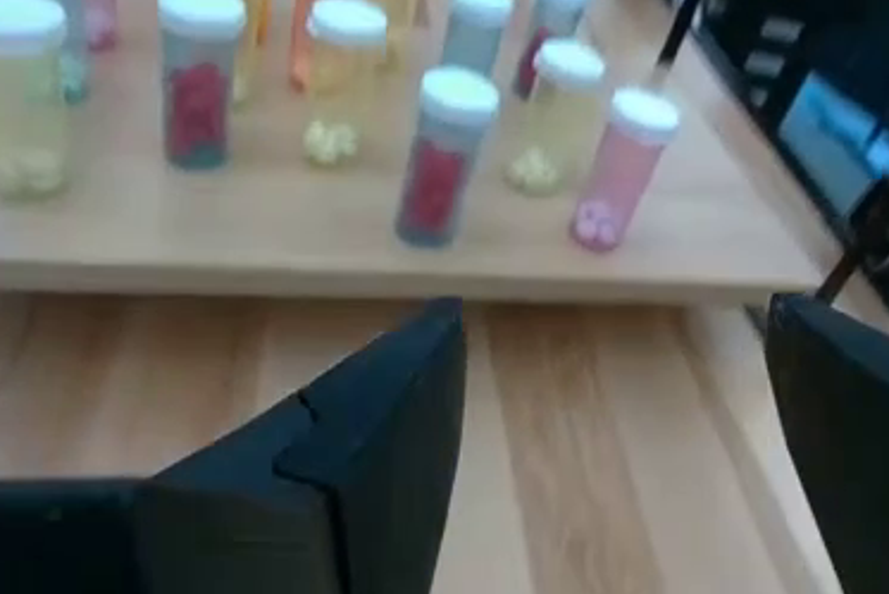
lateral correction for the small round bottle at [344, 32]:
left
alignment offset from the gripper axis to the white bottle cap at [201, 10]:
left by 11.9 centimetres, up by 2.8 centimetres
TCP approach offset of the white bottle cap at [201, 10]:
14.9 centimetres
